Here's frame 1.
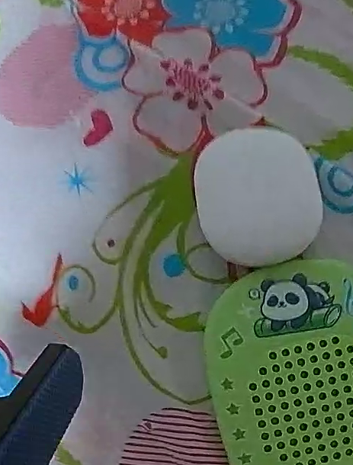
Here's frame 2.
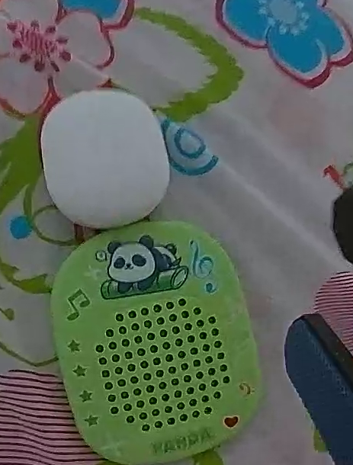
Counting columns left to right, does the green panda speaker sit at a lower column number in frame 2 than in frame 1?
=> yes
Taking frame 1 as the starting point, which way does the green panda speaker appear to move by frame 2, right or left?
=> left
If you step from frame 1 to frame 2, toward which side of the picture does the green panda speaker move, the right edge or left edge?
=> left edge
